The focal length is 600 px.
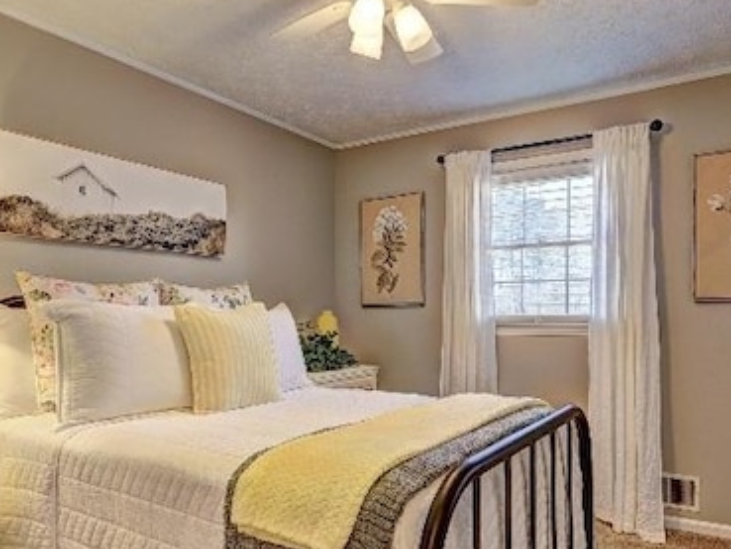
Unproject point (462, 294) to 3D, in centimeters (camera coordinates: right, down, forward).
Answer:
(60, 13, 371)

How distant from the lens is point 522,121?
12.1 feet

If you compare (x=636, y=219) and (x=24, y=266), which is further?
(x=636, y=219)

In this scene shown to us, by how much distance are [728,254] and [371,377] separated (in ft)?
6.89

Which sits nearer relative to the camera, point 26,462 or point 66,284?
point 26,462

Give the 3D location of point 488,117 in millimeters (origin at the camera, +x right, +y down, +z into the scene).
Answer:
(760, -952, 3784)

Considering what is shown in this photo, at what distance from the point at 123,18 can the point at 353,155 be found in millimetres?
2008

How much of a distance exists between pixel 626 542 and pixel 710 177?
188 centimetres

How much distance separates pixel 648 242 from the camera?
3.13 metres

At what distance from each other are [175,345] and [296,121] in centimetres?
202

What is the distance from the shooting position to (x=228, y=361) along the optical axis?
237 centimetres

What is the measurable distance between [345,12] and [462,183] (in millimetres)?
1506

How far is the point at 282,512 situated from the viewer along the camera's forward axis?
1362 millimetres

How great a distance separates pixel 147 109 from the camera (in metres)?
3.11

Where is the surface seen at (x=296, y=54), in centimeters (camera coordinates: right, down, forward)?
(-32, -103, 296)

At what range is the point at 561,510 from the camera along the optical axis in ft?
6.59

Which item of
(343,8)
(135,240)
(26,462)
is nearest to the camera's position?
(26,462)

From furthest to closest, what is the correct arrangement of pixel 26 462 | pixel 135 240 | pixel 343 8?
pixel 135 240 → pixel 343 8 → pixel 26 462

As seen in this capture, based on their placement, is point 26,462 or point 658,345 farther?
point 658,345

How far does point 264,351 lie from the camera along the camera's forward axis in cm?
255

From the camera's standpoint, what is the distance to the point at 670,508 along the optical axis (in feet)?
10.0

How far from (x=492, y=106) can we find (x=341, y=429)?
2435mm

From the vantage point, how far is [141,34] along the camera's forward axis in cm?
277
